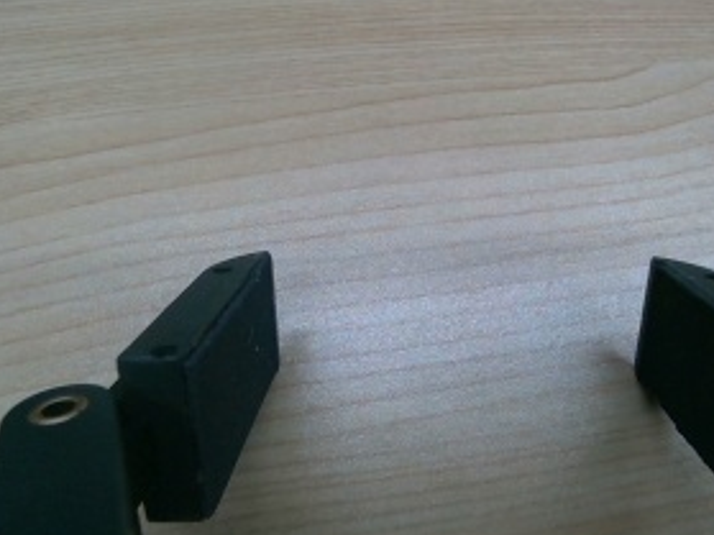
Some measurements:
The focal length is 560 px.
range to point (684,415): 3.1 in
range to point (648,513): 3.7 in
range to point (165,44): 6.1 in
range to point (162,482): 2.8 in
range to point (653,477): 3.8 in
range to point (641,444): 3.9 in
